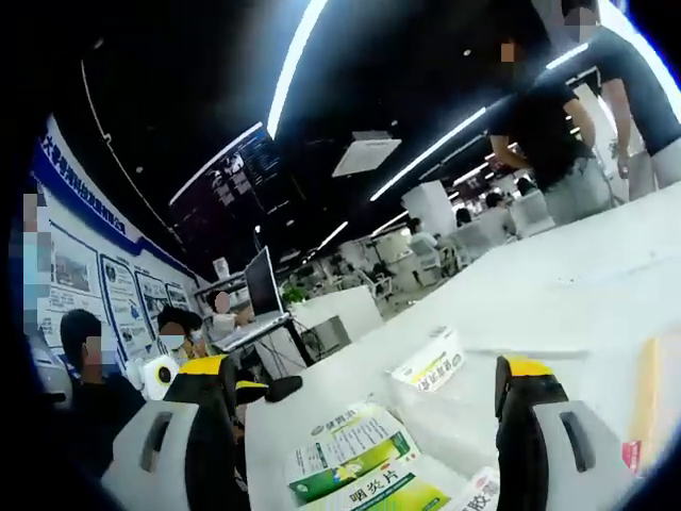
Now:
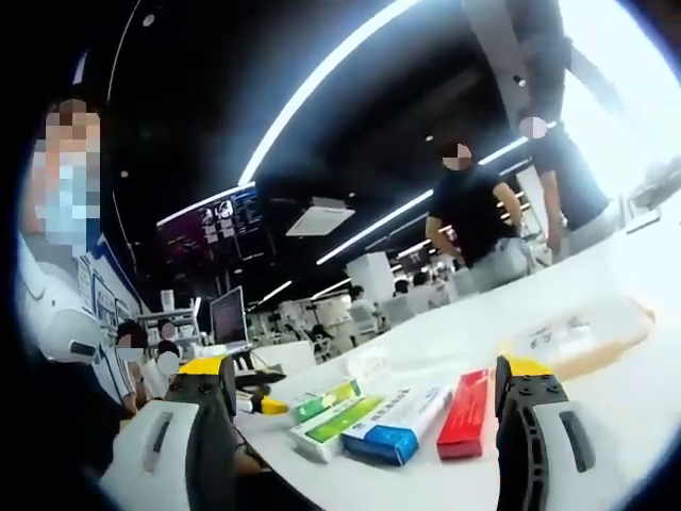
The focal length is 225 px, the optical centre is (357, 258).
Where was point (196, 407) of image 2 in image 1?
on the gripper
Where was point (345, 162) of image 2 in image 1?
[379, 89]
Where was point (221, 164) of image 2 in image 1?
[242, 122]
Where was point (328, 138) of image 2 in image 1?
[353, 68]
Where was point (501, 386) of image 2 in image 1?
on the gripper
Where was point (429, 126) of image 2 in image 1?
[462, 40]
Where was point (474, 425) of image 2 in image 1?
out of view
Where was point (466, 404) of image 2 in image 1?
out of view
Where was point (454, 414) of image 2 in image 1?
out of view
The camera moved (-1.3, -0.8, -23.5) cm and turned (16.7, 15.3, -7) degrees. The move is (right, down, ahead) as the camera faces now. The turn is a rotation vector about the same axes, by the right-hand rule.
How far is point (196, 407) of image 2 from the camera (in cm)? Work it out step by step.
Same point in image 1: it moves with the camera, so can't triangulate
Depth ≈ 4.7 cm
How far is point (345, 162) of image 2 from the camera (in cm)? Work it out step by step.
Same point in image 1: (379, 89)
Lens distortion: too large to triangulate
Depth ≈ 301.8 cm
